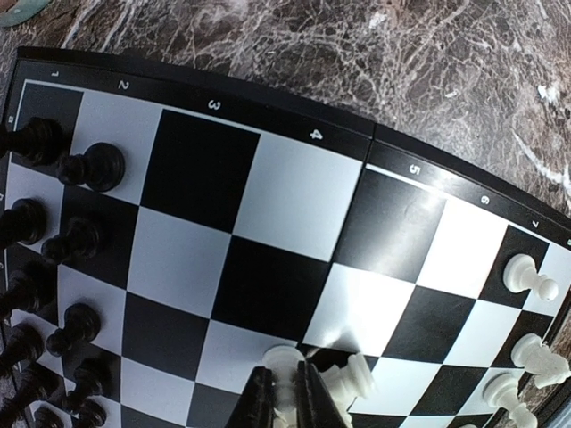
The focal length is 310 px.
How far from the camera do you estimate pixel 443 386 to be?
0.356 feet

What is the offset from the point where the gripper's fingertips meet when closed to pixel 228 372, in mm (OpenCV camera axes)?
(-21, 5, 12)

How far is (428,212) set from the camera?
9.3 centimetres

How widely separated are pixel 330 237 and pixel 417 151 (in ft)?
0.13

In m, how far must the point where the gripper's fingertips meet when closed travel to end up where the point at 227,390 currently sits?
0.03

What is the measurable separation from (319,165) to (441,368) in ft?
0.33

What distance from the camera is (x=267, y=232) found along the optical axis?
9.4cm

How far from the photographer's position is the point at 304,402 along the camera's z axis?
70mm

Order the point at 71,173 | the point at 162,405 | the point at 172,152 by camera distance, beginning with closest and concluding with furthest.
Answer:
the point at 71,173, the point at 172,152, the point at 162,405

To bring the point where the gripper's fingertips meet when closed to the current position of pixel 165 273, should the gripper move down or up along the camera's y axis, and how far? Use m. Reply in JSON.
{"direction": "up", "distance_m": 0.035}

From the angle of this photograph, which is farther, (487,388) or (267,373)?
(487,388)

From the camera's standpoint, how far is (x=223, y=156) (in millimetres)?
89

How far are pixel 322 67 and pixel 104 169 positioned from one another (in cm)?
8.0

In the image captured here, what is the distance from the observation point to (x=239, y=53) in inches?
3.84

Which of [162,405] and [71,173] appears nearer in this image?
[71,173]

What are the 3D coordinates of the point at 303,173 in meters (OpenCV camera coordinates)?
(0.008, -0.012, 0.090)

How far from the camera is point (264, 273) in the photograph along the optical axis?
3.79 inches

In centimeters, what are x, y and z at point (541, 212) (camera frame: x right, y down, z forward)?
(10.7, -0.1, 9.3)

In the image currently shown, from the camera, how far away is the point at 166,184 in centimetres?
9.0

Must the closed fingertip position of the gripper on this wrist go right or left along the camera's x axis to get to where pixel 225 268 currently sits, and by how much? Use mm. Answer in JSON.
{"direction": "left", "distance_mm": 19}

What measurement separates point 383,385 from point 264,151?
10.2 centimetres

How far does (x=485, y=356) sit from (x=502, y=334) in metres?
0.01

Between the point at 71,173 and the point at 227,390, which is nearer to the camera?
the point at 71,173

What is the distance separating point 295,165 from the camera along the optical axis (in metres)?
0.09

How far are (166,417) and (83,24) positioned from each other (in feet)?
0.57

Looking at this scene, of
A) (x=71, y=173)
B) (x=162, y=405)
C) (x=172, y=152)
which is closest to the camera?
(x=71, y=173)

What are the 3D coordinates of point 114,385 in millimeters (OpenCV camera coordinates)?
(-72, 75, 107)
